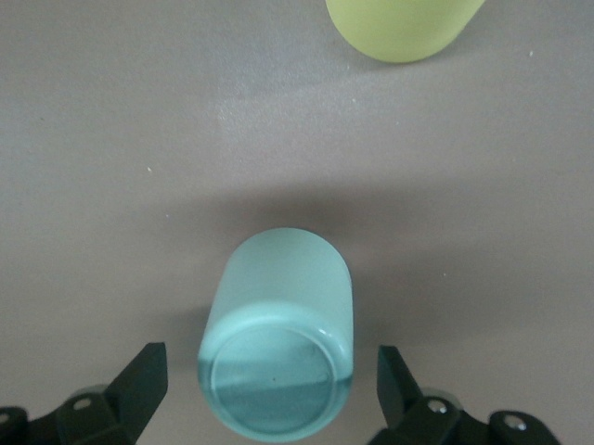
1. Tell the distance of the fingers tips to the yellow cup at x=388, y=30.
15.0 cm
